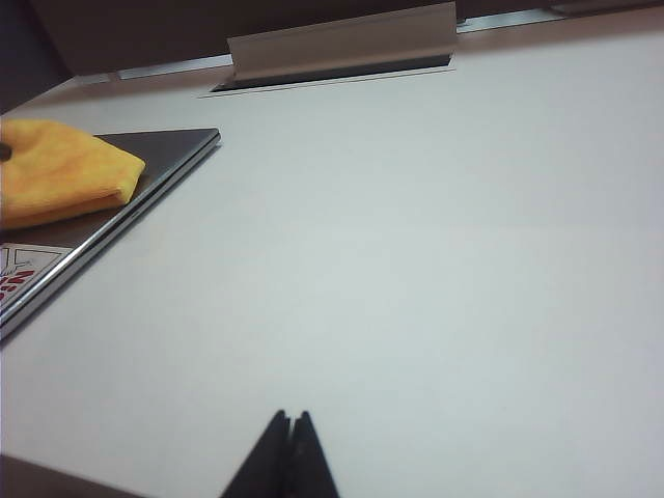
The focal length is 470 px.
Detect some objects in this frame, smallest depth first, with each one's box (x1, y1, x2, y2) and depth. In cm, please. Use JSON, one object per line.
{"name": "black laptop", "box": [0, 129, 221, 340], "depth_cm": 38.8}
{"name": "yellow cloth", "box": [0, 119, 144, 229], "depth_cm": 44.5}

